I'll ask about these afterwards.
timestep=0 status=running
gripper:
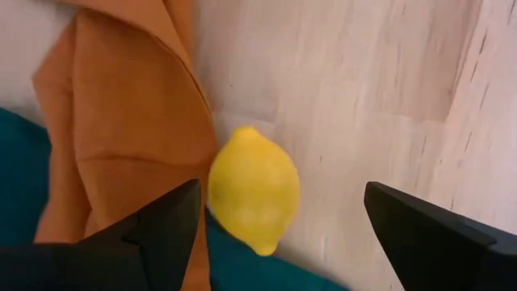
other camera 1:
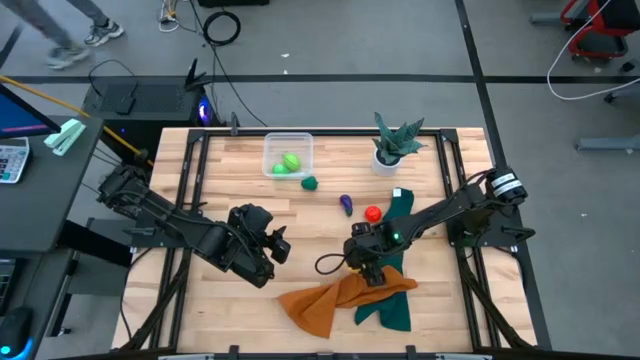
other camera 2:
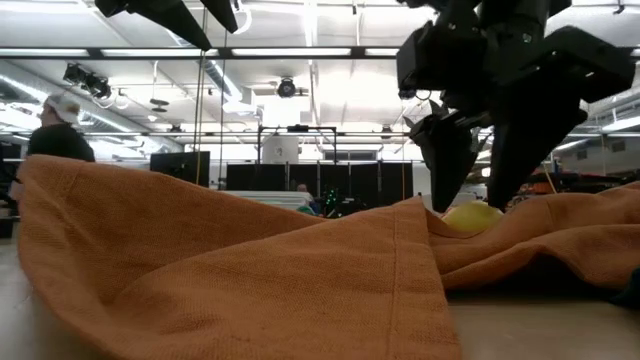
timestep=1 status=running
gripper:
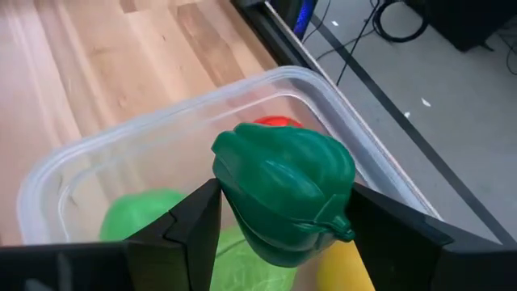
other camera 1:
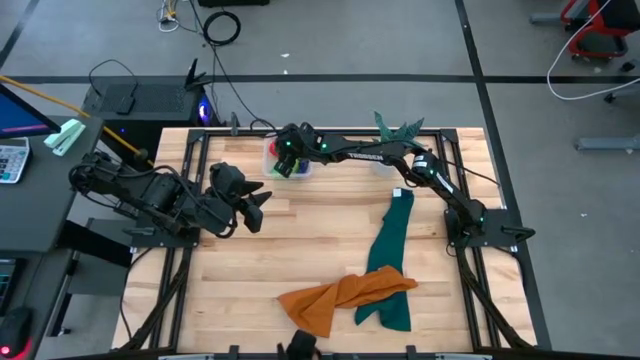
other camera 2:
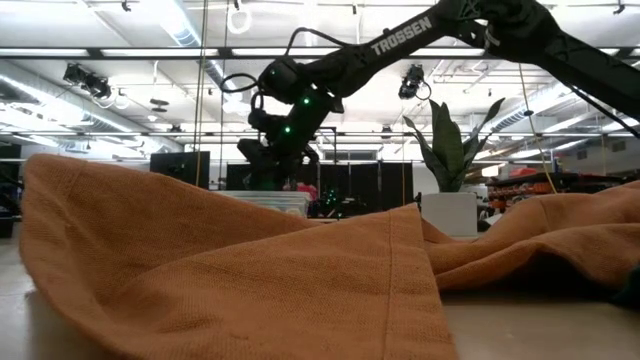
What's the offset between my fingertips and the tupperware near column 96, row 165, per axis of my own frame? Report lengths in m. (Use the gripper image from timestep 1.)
Left: 0.093 metres, up: 0.000 metres, forward: 0.026 metres
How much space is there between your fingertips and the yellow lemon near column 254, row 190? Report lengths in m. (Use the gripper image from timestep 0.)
About 0.012 metres
